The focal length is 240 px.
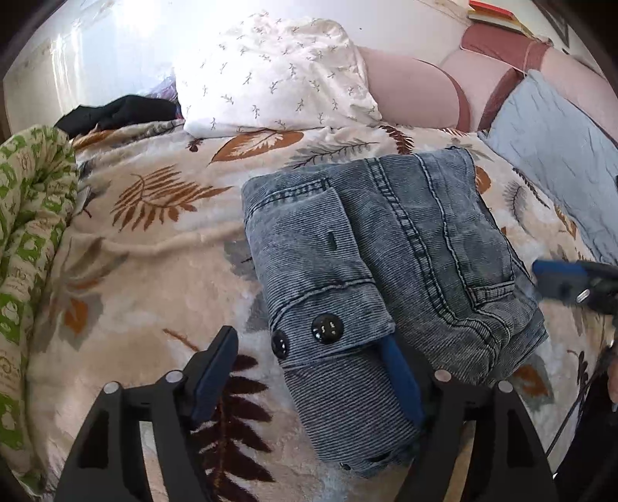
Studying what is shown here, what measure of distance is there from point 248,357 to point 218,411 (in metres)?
0.038

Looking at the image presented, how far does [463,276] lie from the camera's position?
128 mm

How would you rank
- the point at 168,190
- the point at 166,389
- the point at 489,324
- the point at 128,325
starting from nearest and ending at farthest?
the point at 166,389 < the point at 489,324 < the point at 128,325 < the point at 168,190

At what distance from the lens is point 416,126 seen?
1.622 feet

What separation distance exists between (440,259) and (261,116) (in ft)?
1.131

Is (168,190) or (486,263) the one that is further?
(168,190)

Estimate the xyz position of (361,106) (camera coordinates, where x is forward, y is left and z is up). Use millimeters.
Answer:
(354, -103, 291)

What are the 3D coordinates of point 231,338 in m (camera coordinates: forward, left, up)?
(0.101, 0.033, -0.033)

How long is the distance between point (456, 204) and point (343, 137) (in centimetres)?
26.8

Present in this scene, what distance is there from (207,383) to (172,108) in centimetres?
52.2

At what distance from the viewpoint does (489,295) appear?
123 mm

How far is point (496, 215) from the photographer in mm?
254

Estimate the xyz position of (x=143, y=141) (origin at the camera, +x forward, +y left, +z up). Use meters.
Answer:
(0.308, 0.286, 0.220)

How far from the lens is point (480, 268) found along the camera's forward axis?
132 millimetres

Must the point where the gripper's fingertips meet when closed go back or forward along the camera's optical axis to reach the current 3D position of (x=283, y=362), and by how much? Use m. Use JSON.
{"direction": "back", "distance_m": 0.032}

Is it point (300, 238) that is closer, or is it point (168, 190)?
point (300, 238)

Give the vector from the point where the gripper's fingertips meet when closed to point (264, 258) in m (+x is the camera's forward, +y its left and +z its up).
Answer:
(0.001, 0.022, 0.039)

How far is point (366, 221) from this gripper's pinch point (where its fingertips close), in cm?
7.4

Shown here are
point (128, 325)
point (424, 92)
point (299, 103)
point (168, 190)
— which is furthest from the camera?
point (424, 92)

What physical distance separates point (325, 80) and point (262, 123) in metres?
0.140

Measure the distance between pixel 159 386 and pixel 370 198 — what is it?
154 mm

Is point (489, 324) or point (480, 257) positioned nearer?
point (489, 324)

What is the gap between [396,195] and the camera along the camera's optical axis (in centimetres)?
15.3

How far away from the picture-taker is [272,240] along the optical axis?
5.30 inches

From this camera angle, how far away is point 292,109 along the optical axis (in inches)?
13.24

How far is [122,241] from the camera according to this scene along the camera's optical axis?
0.601 feet

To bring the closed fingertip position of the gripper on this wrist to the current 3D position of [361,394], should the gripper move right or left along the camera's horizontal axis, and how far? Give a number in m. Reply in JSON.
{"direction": "right", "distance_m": 0.024}
